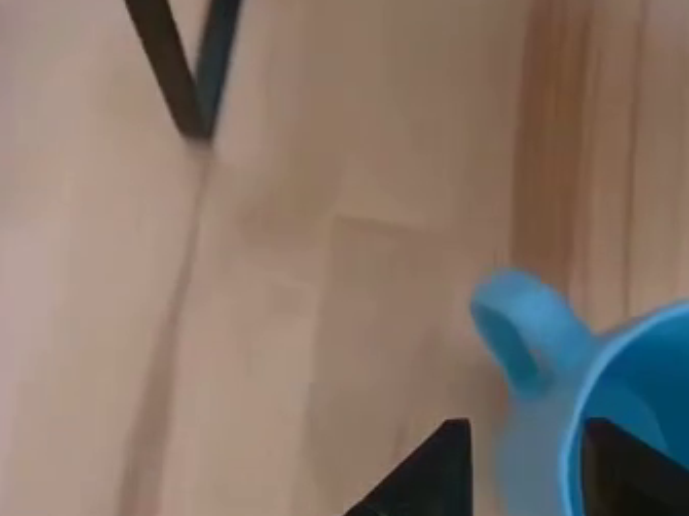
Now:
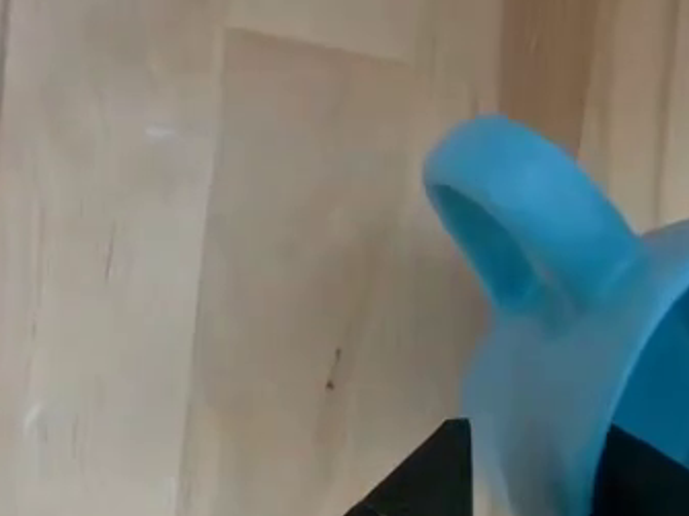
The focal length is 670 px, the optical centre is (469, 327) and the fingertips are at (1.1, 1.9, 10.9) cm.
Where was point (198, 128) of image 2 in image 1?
[314, 279]
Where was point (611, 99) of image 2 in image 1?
[589, 252]
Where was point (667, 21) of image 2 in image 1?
[625, 198]
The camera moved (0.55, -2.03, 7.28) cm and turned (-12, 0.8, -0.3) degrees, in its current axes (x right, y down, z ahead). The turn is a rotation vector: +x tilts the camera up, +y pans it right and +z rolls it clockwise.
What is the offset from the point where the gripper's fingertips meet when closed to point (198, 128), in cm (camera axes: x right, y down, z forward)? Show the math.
In image 1: (314, 279)
Lens distortion: small
With the camera's turn undone = (314, 279) rotated by (12, -0.8, 0.3) degrees = (299, 132)
Parallax in x = 299 - 198 = 101 px
Pixels from centre = 299 - 469 = -170 px
Depth = (focal length * move right - pixels from centre * move ahead) / parallax = (670 * 0.55 - (-170) * 7.28) / 101 = (368.5 - (-1237.6)) / 101 = 1606.1 / 101 = 15.9 cm
Right of the camera = (x - centre x) * depth / focal length = (198 - 469) * 15.9 / 670 = -6.4 cm
Down from the camera = (y - centre y) * depth / focal length = (128 - 327) * 15.9 / 670 = -4.7 cm
Offset = (right, down, depth) - fingertips = (-6.4, -4.7, 15.9) - (1.1, 1.9, 10.9) = (-7.5, -6.6, 5.0) cm
Would the fingertips close on that exact spot? no
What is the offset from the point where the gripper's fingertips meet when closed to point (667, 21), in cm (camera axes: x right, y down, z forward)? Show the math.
In image 1: (625, 198)
Lens distortion: small
With the camera's turn undone = (625, 198) rotated by (12, -0.8, 0.3) degrees = (626, 46)
Parallax in x = 626 - 667 = -41 px
Pixels from centre = 626 - 469 = 157 px
Depth = (focal length * move right - pixels from centre * move ahead) / parallax = (670 * 0.55 - 157 * 7.28) / (-41) = (368.5 - 1142.96) / (-41) = -774.46 / (-41) = 18.9 cm
Right of the camera = (x - centre x) * depth / focal length = (667 - 469) * 18.9 / 670 = 5.6 cm
Down from the camera = (y - centre y) * depth / focal length = (21 - 327) * 18.9 / 670 = -8.6 cm
Offset = (right, down, depth) - fingertips = (5.6, -8.6, 18.9) - (1.1, 1.9, 10.9) = (4.5, -10.5, 8.0) cm
Would the fingertips close on that exact spot? no
